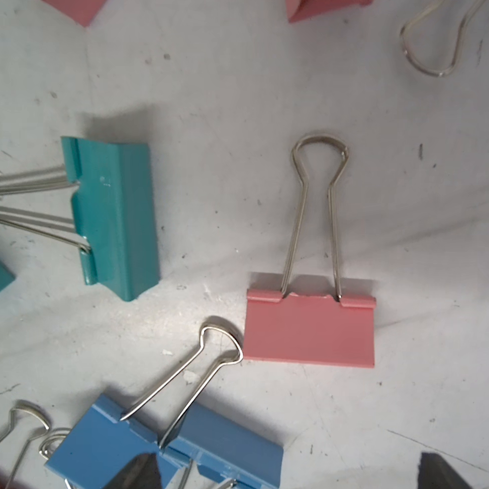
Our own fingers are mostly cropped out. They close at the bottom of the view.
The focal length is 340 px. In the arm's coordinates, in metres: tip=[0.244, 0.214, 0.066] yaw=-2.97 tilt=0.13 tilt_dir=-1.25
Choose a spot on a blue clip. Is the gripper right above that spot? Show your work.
Blue clip: pixel (88, 448)
Spot straight below the gripper: (293, 359)
Error right in the image ~ -0.089 m
Error up in the image ~ -0.035 m
Image right, in the arm's axes = (cos(yaw), sin(yaw)) = (cos(-2.97), sin(-2.97)) = (-0.985, -0.171)
Image up, in the arm's axes = (-sin(yaw), cos(yaw)) = (0.171, -0.985)
Move = error right * image right + error up * image up = -0.089 * (-0.985, -0.171) + (-0.035) * (0.171, -0.985) = (0.082, 0.050) m
Goal = tip + move = (0.244, 0.214) + (0.082, 0.050) = (0.326, 0.264) m
Distance to move = sqrt(0.082**2 + 0.050**2) = 0.096 m
Lined up (within 0.02 m)? 0.096 >= 0.02, so no
